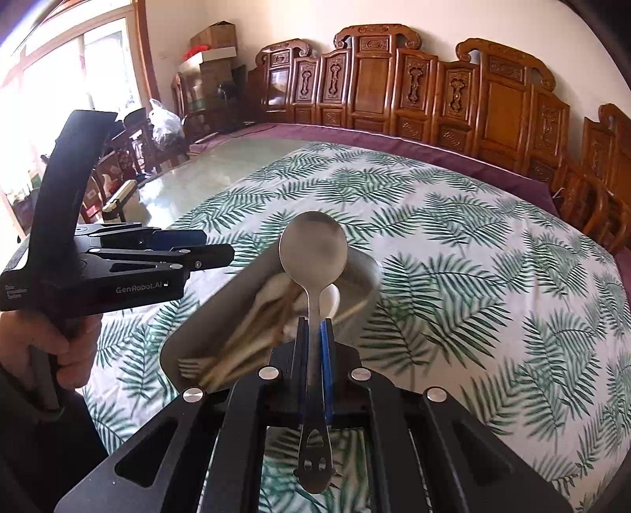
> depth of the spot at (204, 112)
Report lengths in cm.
137.3 centimetres
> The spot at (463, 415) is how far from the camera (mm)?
53 millimetres
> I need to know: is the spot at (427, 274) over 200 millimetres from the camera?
Yes
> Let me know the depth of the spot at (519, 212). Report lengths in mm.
364 millimetres
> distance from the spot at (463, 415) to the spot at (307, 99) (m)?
1.635 metres
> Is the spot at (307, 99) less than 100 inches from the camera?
Yes
